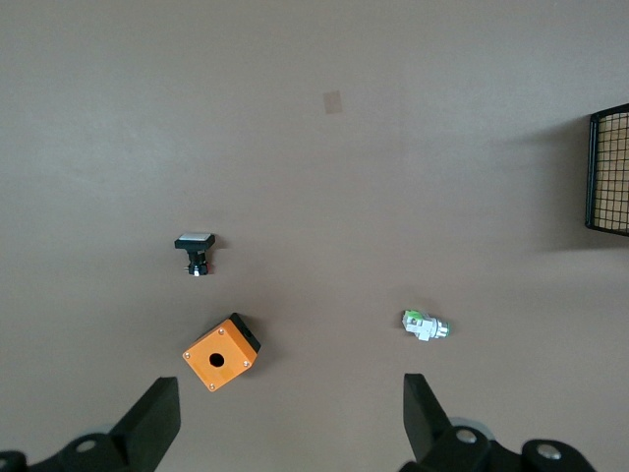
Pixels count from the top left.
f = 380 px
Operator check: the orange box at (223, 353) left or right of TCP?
left
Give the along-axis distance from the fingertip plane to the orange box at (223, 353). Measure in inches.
14.1 in
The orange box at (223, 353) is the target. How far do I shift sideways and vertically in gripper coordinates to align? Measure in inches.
left by 4.8 in, down by 5.1 in
